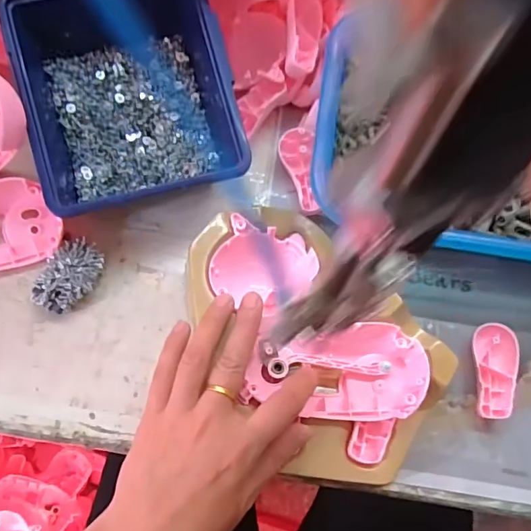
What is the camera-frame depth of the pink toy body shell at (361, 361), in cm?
31.2
